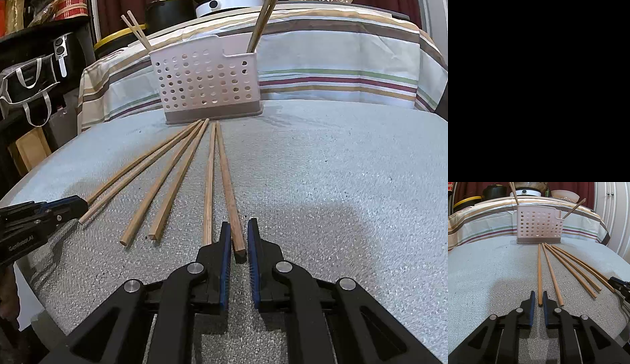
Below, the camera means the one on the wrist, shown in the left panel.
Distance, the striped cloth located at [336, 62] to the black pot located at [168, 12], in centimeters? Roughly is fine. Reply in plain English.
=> About 64 cm, straight-line.
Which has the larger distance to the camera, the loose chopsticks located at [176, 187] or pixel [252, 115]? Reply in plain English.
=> Pixel [252, 115] is more distant.
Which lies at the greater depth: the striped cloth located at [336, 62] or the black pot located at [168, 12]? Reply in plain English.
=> The more distant is the black pot.
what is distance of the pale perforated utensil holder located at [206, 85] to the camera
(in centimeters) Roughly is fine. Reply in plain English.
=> Around 32 cm.
